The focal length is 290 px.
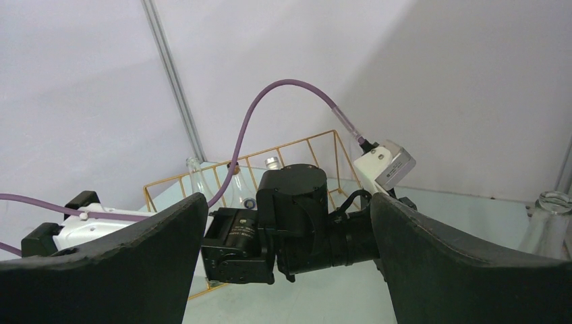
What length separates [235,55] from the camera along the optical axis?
947 mm

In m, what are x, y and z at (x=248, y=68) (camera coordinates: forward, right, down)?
(0.946, -0.131, -0.306)

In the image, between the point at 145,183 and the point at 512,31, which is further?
the point at 145,183

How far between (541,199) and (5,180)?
1.36 meters

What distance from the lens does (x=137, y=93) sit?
3.281ft

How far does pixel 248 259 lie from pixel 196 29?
2.951 feet

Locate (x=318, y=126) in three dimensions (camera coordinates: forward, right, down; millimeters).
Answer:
(932, 96, -115)

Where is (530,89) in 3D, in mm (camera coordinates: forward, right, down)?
(638, 538, -162)

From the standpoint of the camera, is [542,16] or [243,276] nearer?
[243,276]

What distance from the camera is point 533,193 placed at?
0.74 m

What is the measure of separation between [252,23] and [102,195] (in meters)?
0.72

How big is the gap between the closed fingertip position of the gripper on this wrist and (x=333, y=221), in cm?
17.9

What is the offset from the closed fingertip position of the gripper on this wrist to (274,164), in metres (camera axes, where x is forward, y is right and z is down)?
(0.553, -0.032, -0.013)

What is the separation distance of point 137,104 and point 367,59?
777 mm

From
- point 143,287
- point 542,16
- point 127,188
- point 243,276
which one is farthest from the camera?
point 127,188

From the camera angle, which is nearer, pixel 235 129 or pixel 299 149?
pixel 299 149

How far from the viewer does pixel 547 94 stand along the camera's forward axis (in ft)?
2.06

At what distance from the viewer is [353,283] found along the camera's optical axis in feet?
2.01

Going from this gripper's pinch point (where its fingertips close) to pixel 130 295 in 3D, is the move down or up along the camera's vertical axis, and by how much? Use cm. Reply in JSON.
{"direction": "down", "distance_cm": 1.9}

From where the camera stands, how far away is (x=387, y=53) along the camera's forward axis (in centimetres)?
73.7

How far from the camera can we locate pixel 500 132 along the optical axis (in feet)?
2.31

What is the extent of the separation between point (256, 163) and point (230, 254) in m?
0.84

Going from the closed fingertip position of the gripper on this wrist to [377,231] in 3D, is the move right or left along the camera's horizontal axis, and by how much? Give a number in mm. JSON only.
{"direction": "right", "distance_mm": 43}

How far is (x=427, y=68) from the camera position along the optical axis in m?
0.71

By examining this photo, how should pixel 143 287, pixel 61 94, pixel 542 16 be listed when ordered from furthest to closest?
pixel 61 94
pixel 542 16
pixel 143 287

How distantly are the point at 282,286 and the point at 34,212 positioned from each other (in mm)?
710

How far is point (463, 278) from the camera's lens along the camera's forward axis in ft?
0.22
